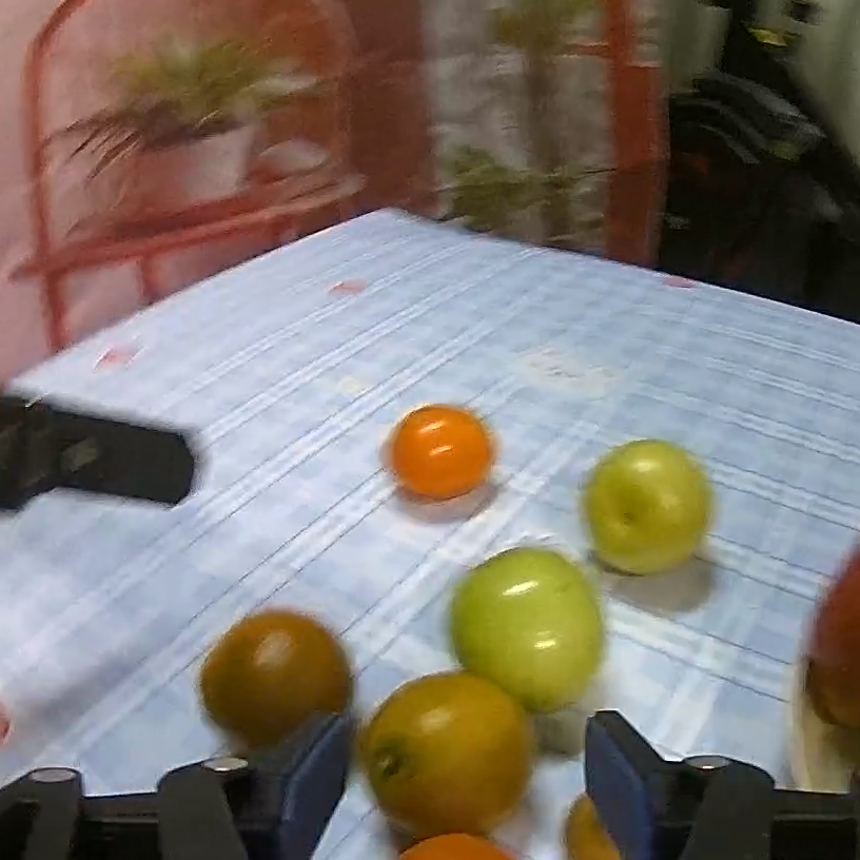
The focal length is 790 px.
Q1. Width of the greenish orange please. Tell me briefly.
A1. About 4.1 centimetres across.

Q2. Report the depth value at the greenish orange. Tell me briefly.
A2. Estimated at 17.3 centimetres.

